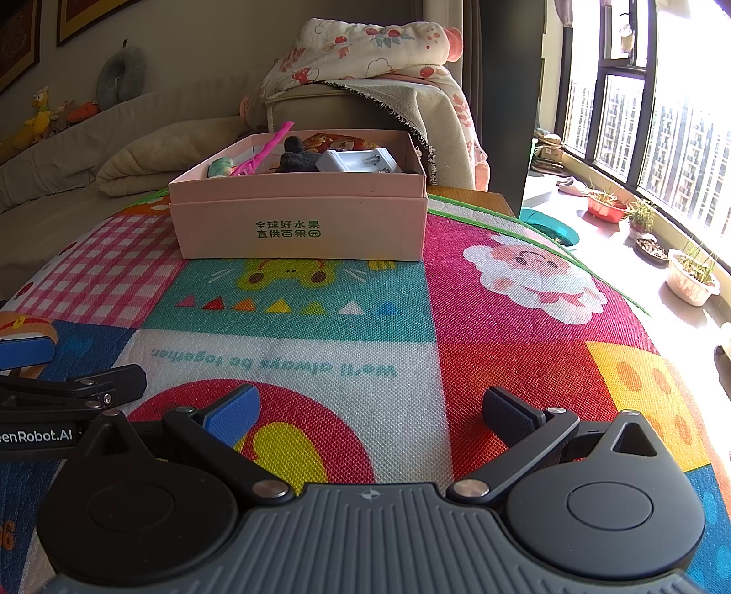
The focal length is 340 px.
Q: Tell me if point x=259, y=225 is nearer to the camera than 50 cm.
A: Yes
Q: Is point x=540, y=193 out past 90 cm from the camera?
A: Yes
Q: Which sits in front relative to the camera, point x=475, y=427 or point x=99, y=435?
A: Point x=99, y=435
Q: Tell me the distance from the viewpoint to point x=540, y=113. (in centimetres) A rough figure will do.
A: Around 283 cm
Q: what's the gap in depth from point x=450, y=539 to point x=539, y=278
(in centimetres) A rough figure will do.
A: Around 20 cm
